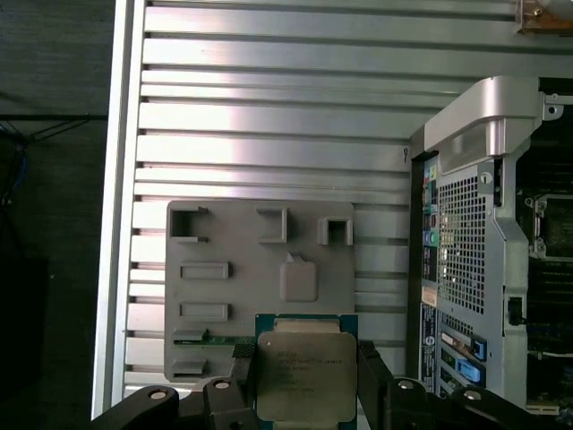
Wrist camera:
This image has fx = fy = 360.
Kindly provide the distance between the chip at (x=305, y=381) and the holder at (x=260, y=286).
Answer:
Around 262 mm
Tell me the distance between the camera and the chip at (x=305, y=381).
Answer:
Around 150 mm
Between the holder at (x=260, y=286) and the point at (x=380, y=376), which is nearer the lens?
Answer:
The point at (x=380, y=376)
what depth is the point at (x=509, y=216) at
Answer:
Around 263 mm
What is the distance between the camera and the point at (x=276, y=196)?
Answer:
Around 421 mm
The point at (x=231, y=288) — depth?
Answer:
Around 409 mm
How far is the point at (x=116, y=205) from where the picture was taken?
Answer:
Around 423 mm
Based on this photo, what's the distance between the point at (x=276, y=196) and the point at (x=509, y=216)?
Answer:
Around 239 mm
